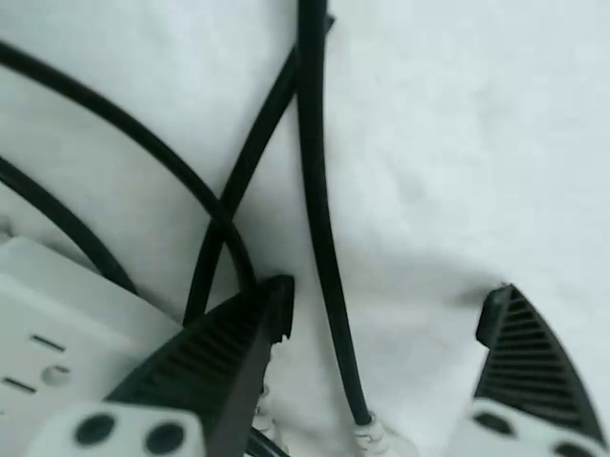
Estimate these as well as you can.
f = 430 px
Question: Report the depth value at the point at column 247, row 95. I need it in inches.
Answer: 3.5in

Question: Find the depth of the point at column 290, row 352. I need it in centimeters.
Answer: 13.1cm

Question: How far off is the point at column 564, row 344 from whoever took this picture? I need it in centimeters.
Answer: 12.8cm

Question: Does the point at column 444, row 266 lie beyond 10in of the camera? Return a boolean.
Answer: false

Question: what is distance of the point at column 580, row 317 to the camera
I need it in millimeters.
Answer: 122mm

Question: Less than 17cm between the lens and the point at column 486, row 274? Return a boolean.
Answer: true

